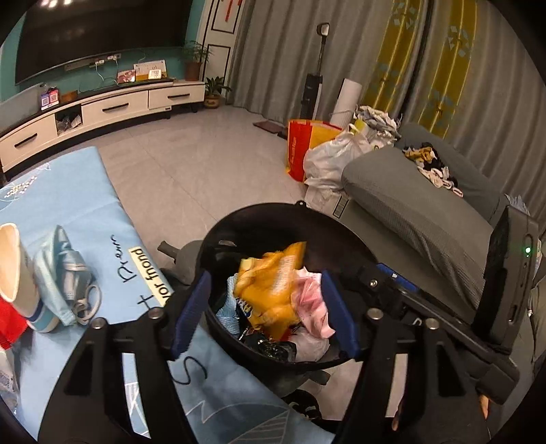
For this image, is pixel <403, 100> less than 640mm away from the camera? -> No
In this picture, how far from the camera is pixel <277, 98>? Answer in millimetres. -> 1955mm
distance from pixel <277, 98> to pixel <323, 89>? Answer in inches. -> 22.4in
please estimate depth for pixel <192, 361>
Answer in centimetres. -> 13.2cm
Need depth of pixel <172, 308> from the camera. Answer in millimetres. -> 78mm
